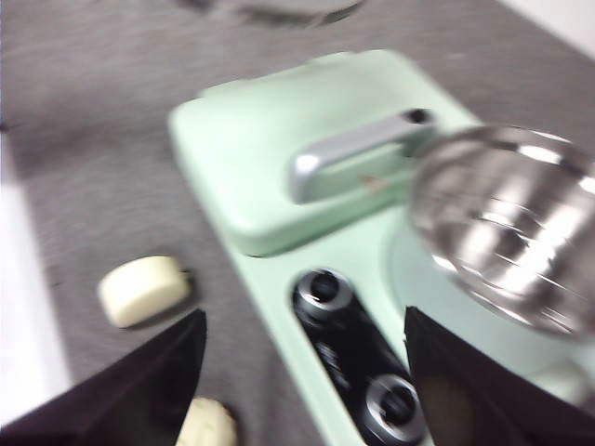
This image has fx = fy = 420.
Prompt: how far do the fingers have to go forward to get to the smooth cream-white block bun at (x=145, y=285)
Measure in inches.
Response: about 7.3 inches

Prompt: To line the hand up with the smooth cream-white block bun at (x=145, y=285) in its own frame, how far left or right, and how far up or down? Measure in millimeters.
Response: 125 millimeters left, 94 millimeters down

